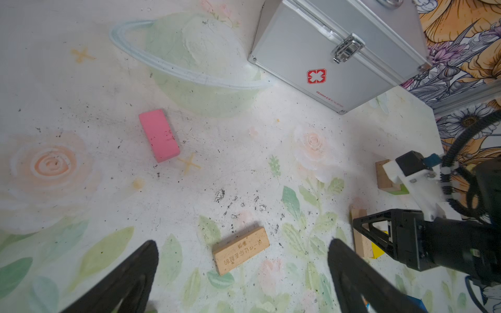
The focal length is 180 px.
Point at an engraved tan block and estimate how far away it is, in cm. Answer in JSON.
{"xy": [240, 253], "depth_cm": 22.5}
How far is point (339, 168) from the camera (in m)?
0.362
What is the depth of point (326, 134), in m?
0.373
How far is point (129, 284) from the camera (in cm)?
7.2
